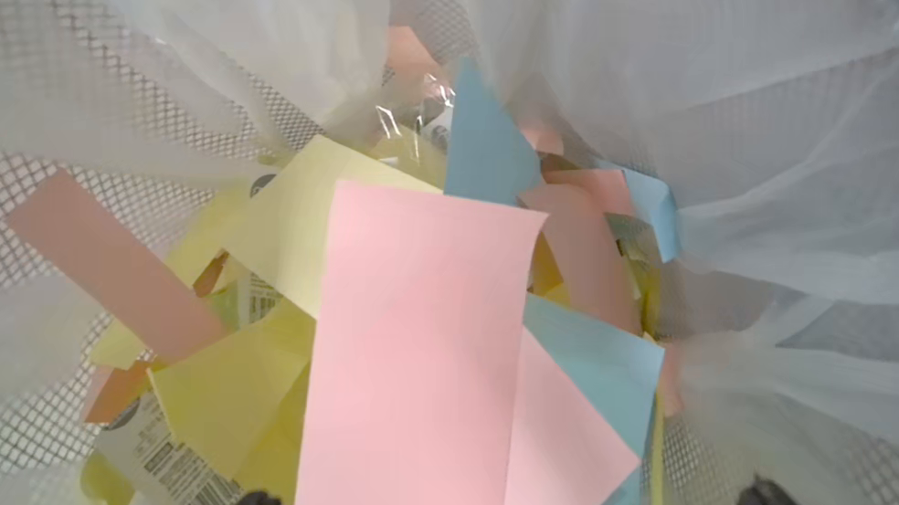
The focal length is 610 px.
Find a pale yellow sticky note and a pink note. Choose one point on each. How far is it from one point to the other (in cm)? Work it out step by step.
Pale yellow sticky note: at (222, 392), depth ≈ 17.0 cm
Pink note: at (576, 460), depth ≈ 15.4 cm
Difference across the image ≈ 9.7 cm
Depth difference = 17.0 − 15.4 = 1.6 cm
Total distance = √(difference across the image² + depth difference²) = √(9.7² + 1.6²) = 9.8 cm
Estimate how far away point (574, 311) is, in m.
0.220
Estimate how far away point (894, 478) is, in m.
0.122
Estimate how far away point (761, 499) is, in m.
0.091
